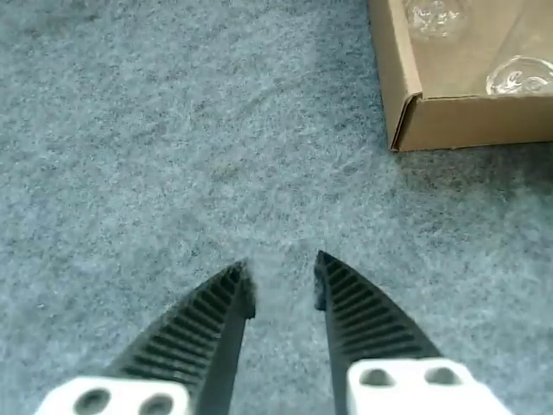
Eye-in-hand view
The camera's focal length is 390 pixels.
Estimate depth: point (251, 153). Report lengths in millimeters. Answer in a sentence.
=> Point (251, 153) appears at a camera distance of 185 mm.
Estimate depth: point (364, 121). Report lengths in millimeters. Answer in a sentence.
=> Point (364, 121) appears at a camera distance of 185 mm.
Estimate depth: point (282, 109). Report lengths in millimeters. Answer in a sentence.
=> Point (282, 109) appears at a camera distance of 193 mm.
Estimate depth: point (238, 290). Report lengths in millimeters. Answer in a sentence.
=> Point (238, 290) appears at a camera distance of 113 mm.
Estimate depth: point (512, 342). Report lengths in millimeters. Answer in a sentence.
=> Point (512, 342) appears at a camera distance of 145 mm.
